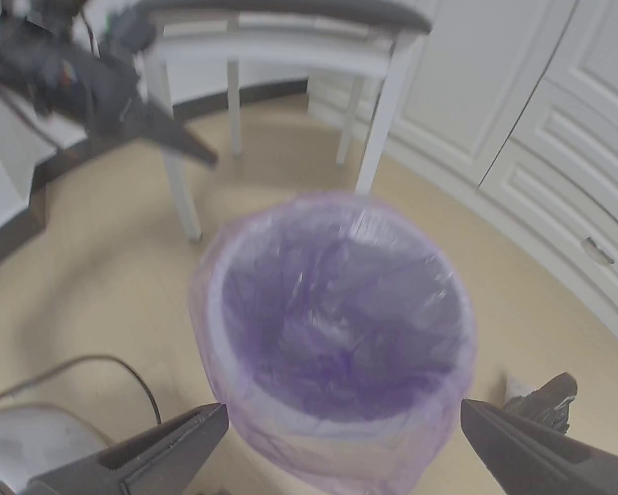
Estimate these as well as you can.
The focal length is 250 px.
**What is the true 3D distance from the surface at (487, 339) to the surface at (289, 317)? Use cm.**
~43.2cm

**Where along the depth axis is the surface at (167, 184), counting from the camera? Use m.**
~0.685m

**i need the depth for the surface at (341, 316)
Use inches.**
~11.4in

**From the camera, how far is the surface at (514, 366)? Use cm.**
~39.1cm

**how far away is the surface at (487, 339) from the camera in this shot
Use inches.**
~17.1in

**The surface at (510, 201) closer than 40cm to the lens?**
no

